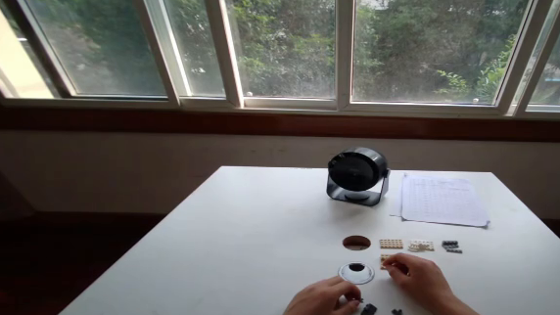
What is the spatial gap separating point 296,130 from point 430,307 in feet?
4.278

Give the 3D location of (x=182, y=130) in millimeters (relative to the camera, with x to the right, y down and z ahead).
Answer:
(-456, -167, 1720)

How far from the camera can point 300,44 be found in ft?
23.789

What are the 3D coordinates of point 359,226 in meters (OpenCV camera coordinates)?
(0.183, 0.211, 0.671)

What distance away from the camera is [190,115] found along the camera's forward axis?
162.9 centimetres

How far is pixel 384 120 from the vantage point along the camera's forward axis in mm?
1417

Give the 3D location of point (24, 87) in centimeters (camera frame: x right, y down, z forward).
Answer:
(-134.2, -47.5, 213.9)

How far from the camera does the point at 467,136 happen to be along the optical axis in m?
1.420

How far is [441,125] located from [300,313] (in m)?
1.315

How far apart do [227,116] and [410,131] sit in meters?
0.883

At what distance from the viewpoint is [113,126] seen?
1.821 metres

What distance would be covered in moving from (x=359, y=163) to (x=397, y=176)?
0.267 metres

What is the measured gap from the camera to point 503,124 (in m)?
1.298

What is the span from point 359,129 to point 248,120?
53.1cm

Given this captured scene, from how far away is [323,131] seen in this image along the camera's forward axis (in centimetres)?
157.1

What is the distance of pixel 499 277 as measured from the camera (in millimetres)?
457

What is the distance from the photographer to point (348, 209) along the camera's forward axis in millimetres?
752

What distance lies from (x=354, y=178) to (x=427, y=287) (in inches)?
15.39
